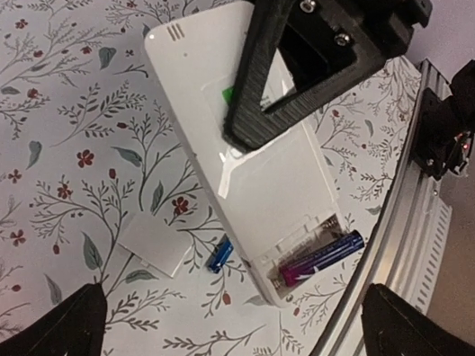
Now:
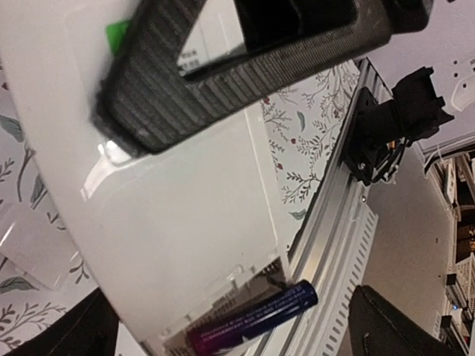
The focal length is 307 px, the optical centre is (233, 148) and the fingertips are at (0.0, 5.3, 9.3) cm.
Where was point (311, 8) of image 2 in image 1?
[332, 55]
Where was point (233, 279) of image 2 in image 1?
[304, 224]
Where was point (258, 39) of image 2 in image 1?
[306, 78]
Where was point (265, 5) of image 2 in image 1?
[306, 55]
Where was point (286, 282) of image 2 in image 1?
[343, 232]
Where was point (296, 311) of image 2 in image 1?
[350, 250]
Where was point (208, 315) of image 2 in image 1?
[292, 257]
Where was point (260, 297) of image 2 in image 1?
[326, 244]
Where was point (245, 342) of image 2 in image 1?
[316, 273]
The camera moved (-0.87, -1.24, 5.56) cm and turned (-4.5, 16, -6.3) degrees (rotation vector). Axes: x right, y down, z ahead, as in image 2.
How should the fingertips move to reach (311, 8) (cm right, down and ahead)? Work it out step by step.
Same point in image 1: (332, 55)
Lens distortion: large, but it has little effect on this depth
With the camera's turn undone = (332, 55) rotated by (4.5, -16, 6.3) degrees = (255, 40)
Parallax in x = 255 - 311 = -56 px
Pixels from centre = 255 - 233 = 22 px
Depth = (focal length * move right - pixels from centre * move ahead) / parallax = (307 * (-0.87) - 22 * 5.56) / (-56) = (-267.09 - 122.32) / (-56) = -389.41 / (-56) = 7.0 cm
Right of the camera: about 2.0 cm
Down from the camera: about -3.5 cm
Offset = (right, down, depth) - fingertips = (2.0, -3.5, 7.0) - (0.0, 5.3, 9.3) = (2.0, -8.8, -2.3) cm
Is that point where the fingertips would close? no
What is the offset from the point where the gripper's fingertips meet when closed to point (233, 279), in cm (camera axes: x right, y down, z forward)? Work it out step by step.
Same point in image 1: (304, 224)
Lens distortion: small
With the camera's turn undone = (304, 224) rotated by (4.5, -16, 6.3) degrees = (210, 200)
Parallax in y = 200 - 279 = -79 px
Pixels from centre = 200 - 148 = 52 px
Depth = (focal length * move down - pixels from centre * move ahead) / parallax = (307 * (-1.24) - 52 * 5.56) / (-79) = (-380.68 - 289.12) / (-79) = -669.8 / (-79) = 8.5 cm
Right of the camera: about 0.0 cm
Down from the camera: about 3.8 cm
Offset = (right, down, depth) - fingertips = (0.0, 3.8, 8.5) - (0.0, 5.3, 9.3) = (0.0, -1.5, -0.8) cm
Is that point where the fingertips would close? maybe
